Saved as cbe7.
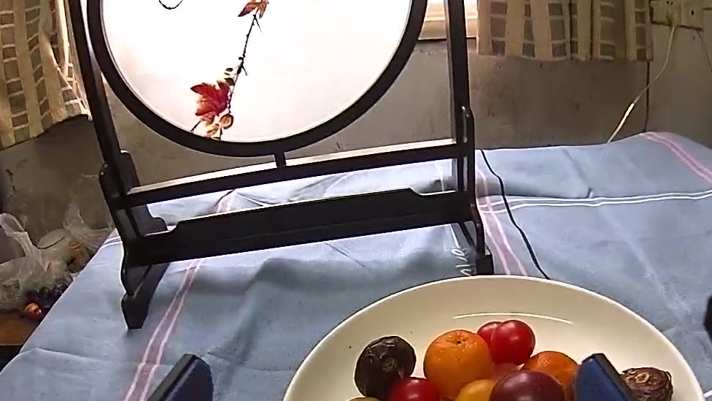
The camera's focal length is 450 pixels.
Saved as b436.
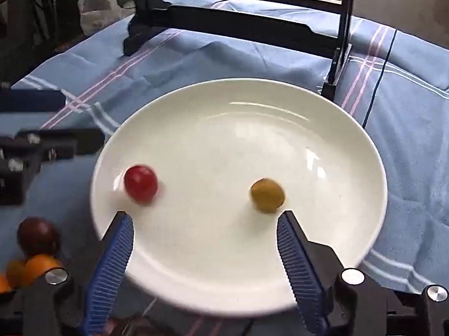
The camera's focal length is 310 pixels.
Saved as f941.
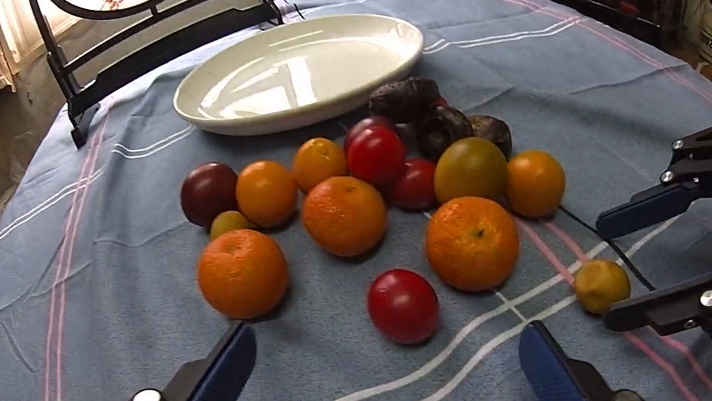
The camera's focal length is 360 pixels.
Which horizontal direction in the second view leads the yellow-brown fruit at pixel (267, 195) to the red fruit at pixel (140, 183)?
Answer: left
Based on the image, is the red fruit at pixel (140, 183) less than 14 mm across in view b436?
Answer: no
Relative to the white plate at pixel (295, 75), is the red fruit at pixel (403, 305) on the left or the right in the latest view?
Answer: right
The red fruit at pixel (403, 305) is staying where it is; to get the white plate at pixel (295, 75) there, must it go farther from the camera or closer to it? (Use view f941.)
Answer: closer
